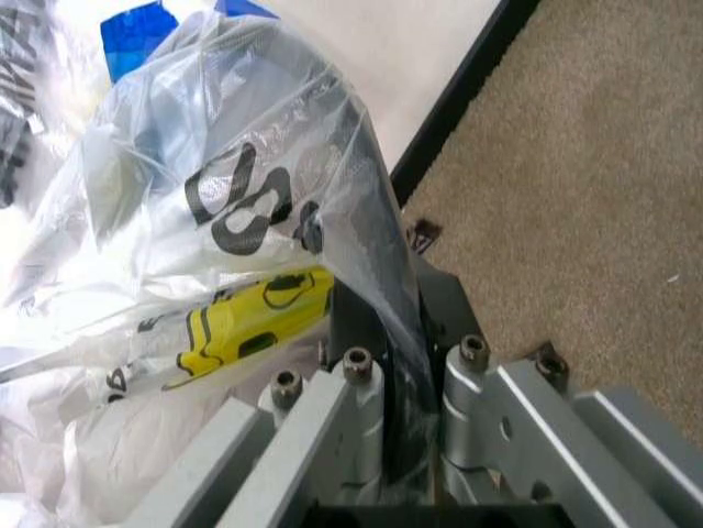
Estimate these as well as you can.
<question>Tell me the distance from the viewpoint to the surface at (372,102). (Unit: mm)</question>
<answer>It's roughly 451 mm from the lens.</answer>
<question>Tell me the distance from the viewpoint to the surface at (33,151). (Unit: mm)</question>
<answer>It's roughly 318 mm from the lens.</answer>
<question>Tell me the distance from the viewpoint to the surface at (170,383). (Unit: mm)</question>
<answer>It's roughly 133 mm from the lens.</answer>
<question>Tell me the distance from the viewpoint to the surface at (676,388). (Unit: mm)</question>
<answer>It's roughly 292 mm from the lens.</answer>
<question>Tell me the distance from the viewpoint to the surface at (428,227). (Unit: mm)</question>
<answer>It's roughly 514 mm from the lens.</answer>
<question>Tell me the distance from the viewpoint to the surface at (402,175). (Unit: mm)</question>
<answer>It's roughly 523 mm from the lens.</answer>
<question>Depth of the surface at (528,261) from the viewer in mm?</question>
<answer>That's 409 mm.</answer>
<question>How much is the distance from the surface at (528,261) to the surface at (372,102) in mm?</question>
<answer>That's roughly 236 mm.</answer>
